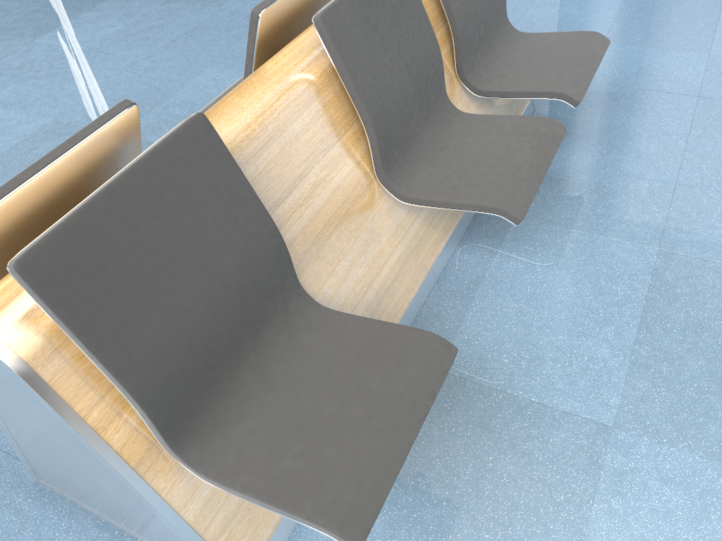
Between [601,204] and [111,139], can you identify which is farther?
[601,204]

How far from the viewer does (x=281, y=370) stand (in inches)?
55.5

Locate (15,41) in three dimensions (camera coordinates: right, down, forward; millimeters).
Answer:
(-2285, -1515, 4140)

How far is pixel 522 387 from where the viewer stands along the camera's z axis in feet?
5.76

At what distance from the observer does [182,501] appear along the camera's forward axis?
128 centimetres

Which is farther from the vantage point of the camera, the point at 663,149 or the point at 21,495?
the point at 663,149

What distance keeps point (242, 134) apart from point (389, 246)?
62 centimetres

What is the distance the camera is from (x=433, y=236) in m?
2.09

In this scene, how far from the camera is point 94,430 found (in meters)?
1.14

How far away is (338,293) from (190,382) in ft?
1.82

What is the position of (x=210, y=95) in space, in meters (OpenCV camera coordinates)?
(-0.79, -0.91, 3.26)

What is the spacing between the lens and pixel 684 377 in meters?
1.72

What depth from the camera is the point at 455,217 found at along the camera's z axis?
2215 mm

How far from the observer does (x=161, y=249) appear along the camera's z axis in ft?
3.85

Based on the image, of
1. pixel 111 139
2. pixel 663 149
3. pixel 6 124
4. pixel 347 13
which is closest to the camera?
pixel 111 139

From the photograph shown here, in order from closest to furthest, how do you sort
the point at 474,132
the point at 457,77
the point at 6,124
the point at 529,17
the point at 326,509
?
the point at 326,509
the point at 474,132
the point at 457,77
the point at 6,124
the point at 529,17

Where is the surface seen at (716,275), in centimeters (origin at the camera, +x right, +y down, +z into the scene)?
(112, 2, 197)

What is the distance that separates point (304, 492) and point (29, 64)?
370 centimetres

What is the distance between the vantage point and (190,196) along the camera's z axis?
1231 millimetres

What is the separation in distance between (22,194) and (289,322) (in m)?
0.62

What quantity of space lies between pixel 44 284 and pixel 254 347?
50cm

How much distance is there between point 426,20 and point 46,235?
4.52 feet
